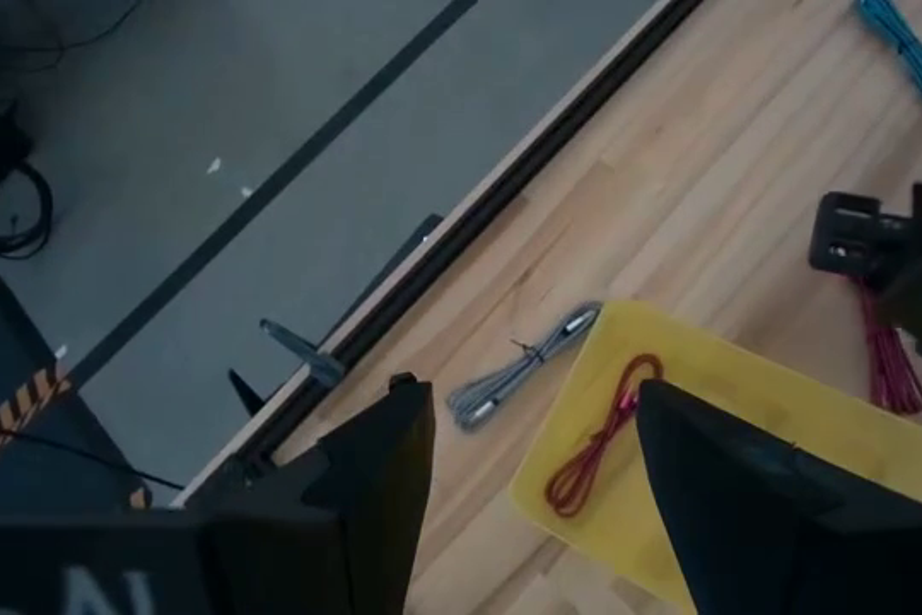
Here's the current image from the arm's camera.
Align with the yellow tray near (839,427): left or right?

right

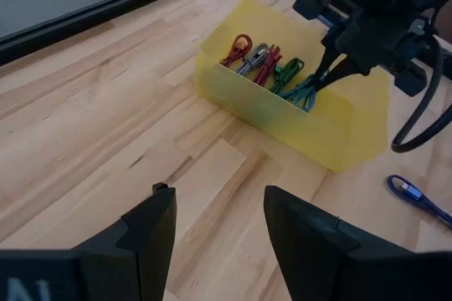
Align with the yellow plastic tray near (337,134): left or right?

right

